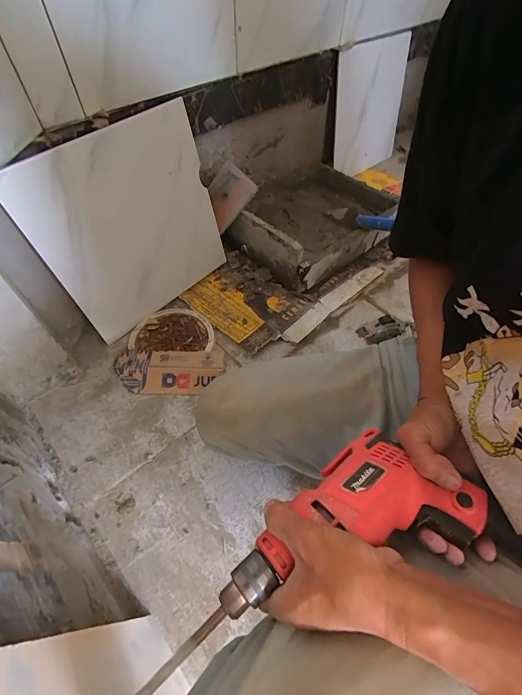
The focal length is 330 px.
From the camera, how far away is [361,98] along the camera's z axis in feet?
3.622

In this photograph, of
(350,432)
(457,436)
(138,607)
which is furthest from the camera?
(138,607)

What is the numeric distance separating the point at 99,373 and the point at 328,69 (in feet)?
3.493

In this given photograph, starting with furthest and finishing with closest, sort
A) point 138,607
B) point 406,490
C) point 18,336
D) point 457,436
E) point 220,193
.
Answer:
point 220,193 > point 18,336 > point 138,607 > point 457,436 > point 406,490

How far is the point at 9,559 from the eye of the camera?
0.301m

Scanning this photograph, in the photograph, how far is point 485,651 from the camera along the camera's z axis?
19.8cm

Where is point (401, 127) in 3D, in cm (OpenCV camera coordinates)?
(61.4, -95.6, 143.4)

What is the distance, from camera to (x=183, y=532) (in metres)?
0.580

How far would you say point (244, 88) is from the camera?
844mm

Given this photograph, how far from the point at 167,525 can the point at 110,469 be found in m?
0.156

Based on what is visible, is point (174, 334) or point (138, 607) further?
point (174, 334)

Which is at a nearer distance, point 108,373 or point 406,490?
point 406,490

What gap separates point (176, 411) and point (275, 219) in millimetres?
614

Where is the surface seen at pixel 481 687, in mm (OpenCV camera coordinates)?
(128, 198, 195)

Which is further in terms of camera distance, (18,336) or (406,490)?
(18,336)

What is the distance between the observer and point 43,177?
0.573 m

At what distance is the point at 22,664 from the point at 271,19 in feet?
3.747

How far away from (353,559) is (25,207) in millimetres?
712

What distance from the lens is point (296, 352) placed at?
812 mm

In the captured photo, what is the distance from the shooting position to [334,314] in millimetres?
877

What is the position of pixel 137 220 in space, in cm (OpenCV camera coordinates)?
(-27.6, -28.4, 75.0)

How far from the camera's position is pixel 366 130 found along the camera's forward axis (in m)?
1.196

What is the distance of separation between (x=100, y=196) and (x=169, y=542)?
0.657 metres
